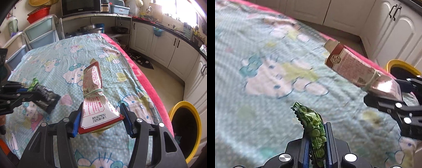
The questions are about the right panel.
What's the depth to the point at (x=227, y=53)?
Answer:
Its depth is about 22.4 cm.
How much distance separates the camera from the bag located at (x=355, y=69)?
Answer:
About 18.8 cm from the camera.
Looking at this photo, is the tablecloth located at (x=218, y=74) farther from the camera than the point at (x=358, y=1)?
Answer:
No
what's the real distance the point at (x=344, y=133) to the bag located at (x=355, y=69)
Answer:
About 8.4 cm, straight-line.
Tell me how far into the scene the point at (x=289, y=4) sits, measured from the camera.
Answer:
Somewhere near 132.7 cm.
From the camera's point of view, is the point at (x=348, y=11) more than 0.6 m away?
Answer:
Yes
